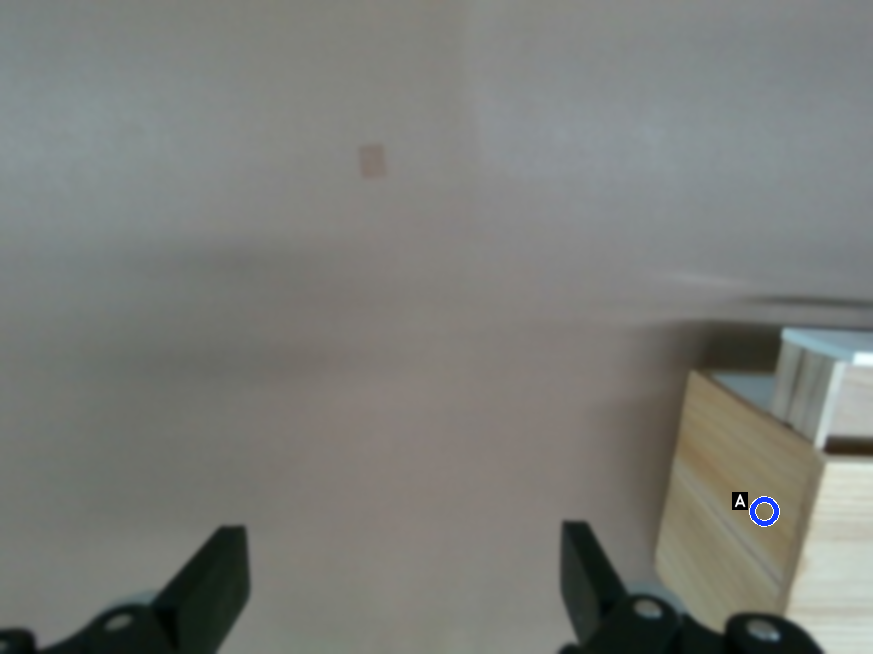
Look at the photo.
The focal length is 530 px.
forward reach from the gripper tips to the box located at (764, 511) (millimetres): 261
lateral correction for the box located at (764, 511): right
